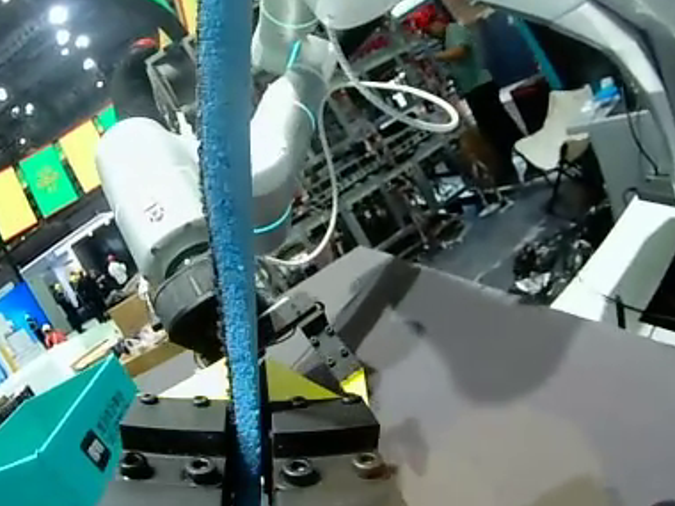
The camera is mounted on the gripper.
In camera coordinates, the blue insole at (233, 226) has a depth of seven centimetres.
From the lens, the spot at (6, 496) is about twenty-nine centimetres away.
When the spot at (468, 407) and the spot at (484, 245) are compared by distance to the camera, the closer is the spot at (468, 407).
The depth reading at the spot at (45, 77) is four hundred forty-one centimetres.
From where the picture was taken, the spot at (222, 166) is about six centimetres away.
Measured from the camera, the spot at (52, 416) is sixty-one centimetres away.
